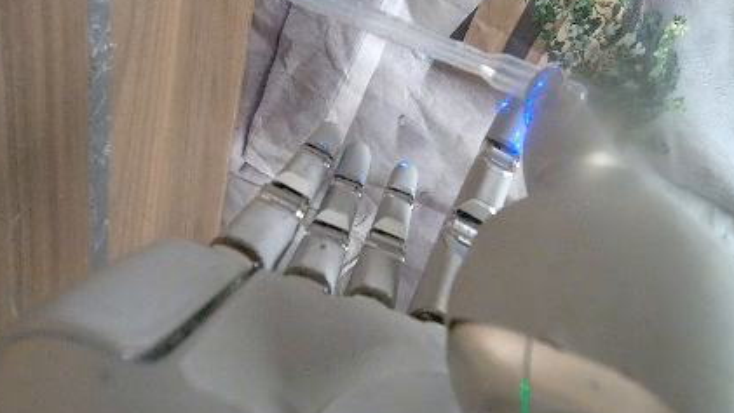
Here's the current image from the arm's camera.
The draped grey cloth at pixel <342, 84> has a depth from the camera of 49 cm.
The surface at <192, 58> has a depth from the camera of 35 cm.
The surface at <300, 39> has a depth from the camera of 47 cm.
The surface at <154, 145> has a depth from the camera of 33 cm.
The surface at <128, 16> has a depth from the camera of 25 cm.
